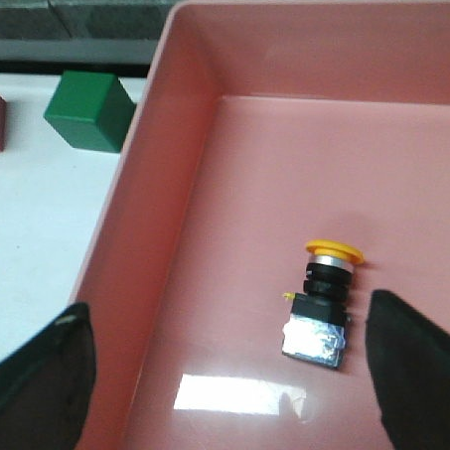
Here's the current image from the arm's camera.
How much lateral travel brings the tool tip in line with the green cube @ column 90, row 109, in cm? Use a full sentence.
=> Seen from the wrist camera, the green cube @ column 90, row 109 is offset from the fingertips by 10.9 centimeters to the left.
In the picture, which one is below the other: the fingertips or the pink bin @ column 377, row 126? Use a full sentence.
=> In the picture, the fingertips are below the pink bin @ column 377, row 126.
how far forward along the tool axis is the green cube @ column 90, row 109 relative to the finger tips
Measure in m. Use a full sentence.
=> In the pointing direction, the distance still to close between the jaws and the green cube @ column 90, row 109 is 0.281 meters.
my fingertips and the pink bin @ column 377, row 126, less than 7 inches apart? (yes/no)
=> no
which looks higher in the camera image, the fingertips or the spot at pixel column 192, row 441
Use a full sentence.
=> In the camera image, the fingertips appear higher than the spot at pixel column 192, row 441.
